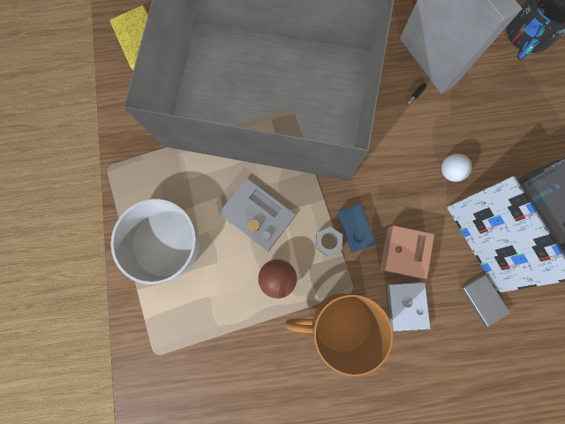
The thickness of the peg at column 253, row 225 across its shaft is 0.7 inches.
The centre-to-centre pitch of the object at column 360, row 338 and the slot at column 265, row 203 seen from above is 8.5 inches.
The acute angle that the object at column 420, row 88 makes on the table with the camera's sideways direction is 49 deg.
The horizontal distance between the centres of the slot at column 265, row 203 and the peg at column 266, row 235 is 2.0 inches.
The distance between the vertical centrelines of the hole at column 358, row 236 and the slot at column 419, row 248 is 3.4 inches.
